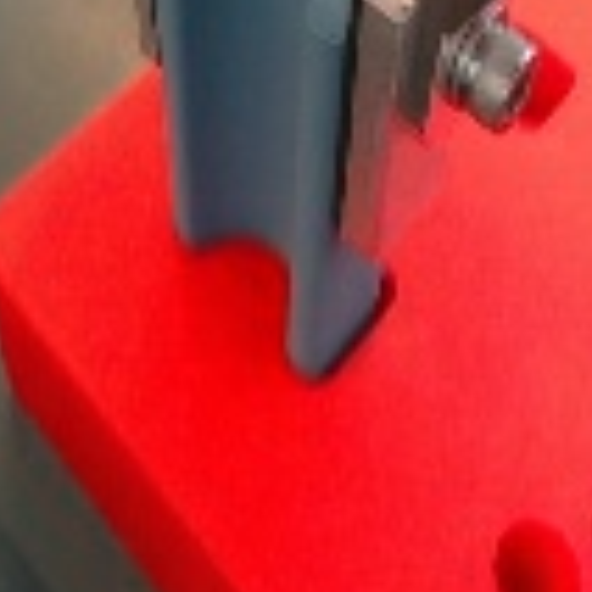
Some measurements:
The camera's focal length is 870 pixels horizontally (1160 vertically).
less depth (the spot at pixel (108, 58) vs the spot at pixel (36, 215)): The spot at pixel (36, 215).
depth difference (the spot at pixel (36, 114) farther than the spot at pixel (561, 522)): 3.5 in.
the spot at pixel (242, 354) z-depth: 6.4 in.
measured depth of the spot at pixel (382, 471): 6.1 in.
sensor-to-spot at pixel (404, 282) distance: 6.8 in.
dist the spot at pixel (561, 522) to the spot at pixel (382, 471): 1.2 in.
